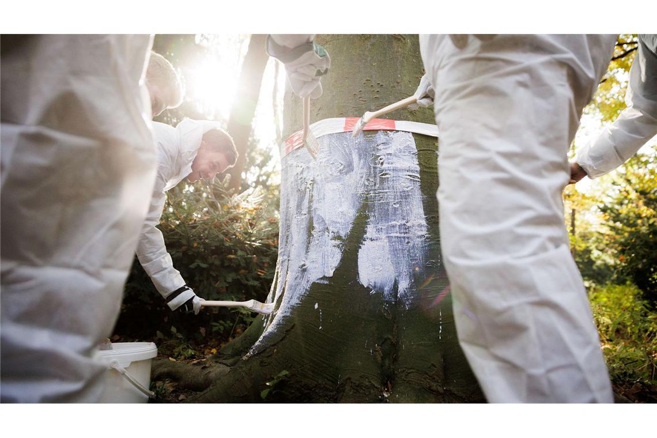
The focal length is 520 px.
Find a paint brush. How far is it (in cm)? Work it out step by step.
Position in the image: (242, 304)
Edges: (201, 302), (273, 308)
Span in pixels = √((273 - 201)² + (308 - 302)²) = 72 px
True span ≈ 34.0 cm
Distance = focal length · true span / span in pixels = 520 · 34.0 / 72 = 245.6 cm
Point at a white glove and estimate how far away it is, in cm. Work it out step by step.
Position in the image: (302, 65)
Edges: (270, 36), (321, 94)
Span in pixels = √((321 - 270)² + (94 - 36)²) = 77 px
True span ≈ 22.0 cm
Distance = focal length · true span / span in pixels = 520 · 22.0 / 77 = 148.6 cm
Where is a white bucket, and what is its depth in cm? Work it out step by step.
Position in the image: (128, 372)
Edges: (120, 403), (136, 342)
Span in pixels = √((136 - 120)² + (403 - 342)²) = 63 px
True span ≈ 21.9 cm
Distance = focal length · true span / span in pixels = 520 · 21.9 / 63 = 180.8 cm
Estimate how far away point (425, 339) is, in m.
1.702
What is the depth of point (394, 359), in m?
1.715
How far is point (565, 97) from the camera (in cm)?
108.3
